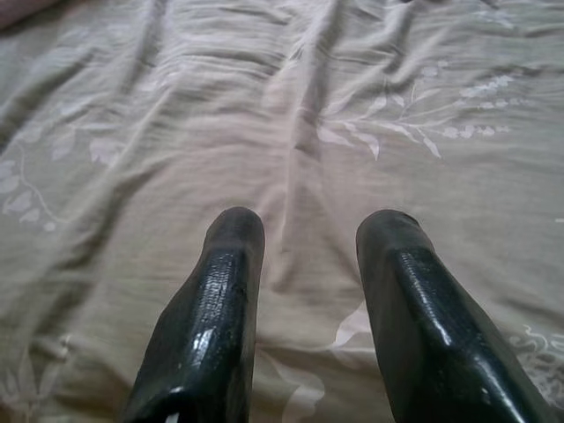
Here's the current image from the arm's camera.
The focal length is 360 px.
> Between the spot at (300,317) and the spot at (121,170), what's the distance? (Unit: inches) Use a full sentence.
The actual distance between the spot at (300,317) and the spot at (121,170) is close to 6.8 in.
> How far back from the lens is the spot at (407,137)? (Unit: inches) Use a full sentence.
The spot at (407,137) appears at a camera distance of 11.2 in.
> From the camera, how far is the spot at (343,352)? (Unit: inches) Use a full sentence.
Measured from the camera, the spot at (343,352) is 8.1 in away.
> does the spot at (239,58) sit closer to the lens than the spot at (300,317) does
No.
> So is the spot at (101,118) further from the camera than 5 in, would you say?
Yes.
